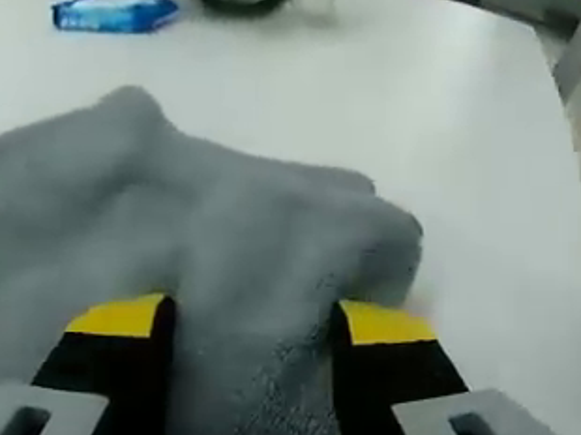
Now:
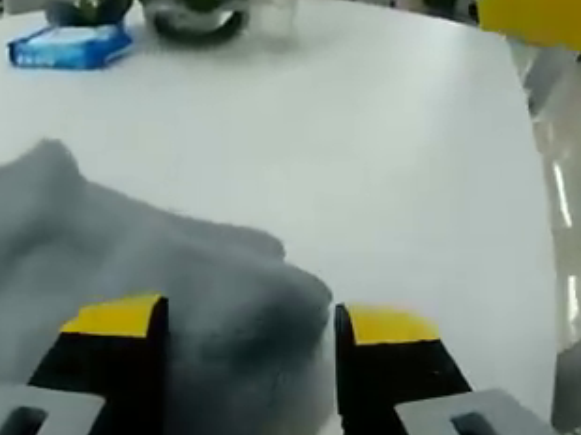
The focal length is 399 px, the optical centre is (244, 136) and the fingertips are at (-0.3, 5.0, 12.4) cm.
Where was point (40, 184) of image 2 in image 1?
[129, 125]
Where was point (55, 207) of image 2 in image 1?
[144, 148]
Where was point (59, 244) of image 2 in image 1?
[150, 186]
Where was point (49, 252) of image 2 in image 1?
[141, 193]
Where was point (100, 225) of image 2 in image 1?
[189, 170]
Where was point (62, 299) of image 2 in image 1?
[158, 242]
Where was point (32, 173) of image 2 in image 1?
[118, 115]
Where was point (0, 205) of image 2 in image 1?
[83, 146]
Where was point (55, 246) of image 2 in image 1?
[147, 188]
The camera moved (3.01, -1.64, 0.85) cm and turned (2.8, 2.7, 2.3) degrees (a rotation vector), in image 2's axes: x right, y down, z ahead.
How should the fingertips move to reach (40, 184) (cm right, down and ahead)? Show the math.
Same point in image 1: (129, 125)
Lens distortion: too large to triangulate
Estimated depth ≈ 16.8 cm
Right of the camera ≈ -9.6 cm
Down from the camera ≈ 2.2 cm
Offset = (right, down, depth) - fingertips = (-9.6, 2.2, 16.8) - (-0.3, 5.0, 12.4) = (-9.3, -2.8, 4.4) cm
Is that point where the fingertips would close? no
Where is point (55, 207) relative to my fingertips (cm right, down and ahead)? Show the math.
Same point in image 1: (144, 148)
Lens distortion: too large to triangulate
Estimated depth ≈ 16.0 cm
Right of the camera ≈ -8.4 cm
Down from the camera ≈ 3.1 cm
Offset = (right, down, depth) - fingertips = (-8.4, 3.1, 16.0) - (-0.3, 5.0, 12.4) = (-8.1, -1.9, 3.6) cm
Is that point where the fingertips would close? no
